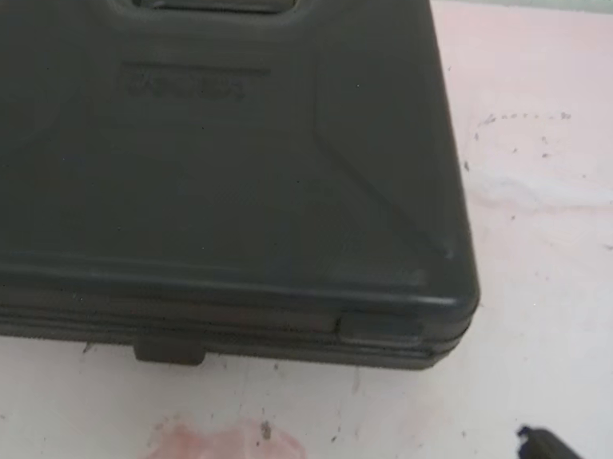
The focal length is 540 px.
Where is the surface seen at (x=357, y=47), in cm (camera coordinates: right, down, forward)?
(2.4, -8.2, 25.3)

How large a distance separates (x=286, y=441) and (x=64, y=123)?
0.506 ft

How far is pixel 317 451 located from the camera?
0.749 ft

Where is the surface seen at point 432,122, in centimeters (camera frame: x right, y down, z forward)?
(5.3, -4.4, 23.2)

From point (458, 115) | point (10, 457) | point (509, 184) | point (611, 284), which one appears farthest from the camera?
point (458, 115)

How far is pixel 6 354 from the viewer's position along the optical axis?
0.236 metres

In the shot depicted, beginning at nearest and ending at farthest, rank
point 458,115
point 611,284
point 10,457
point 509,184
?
point 10,457 < point 611,284 < point 509,184 < point 458,115

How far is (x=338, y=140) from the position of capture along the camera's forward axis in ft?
0.735

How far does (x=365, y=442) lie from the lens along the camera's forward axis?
23.1 cm

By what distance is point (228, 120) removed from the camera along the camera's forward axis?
225mm

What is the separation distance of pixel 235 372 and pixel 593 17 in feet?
1.085

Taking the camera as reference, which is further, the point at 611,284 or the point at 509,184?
the point at 509,184

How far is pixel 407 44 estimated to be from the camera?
0.839 feet

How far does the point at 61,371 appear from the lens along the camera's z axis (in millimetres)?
235

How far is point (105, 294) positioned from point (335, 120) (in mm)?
113

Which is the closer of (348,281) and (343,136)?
(348,281)

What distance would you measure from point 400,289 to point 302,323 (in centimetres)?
3.7

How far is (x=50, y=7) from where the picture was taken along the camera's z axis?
10.00 inches

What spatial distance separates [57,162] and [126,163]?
0.092 ft

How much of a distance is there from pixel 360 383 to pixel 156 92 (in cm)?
14.9

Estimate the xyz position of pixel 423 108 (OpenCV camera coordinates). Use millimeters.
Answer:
(50, -50, 236)

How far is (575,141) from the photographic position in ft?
1.051
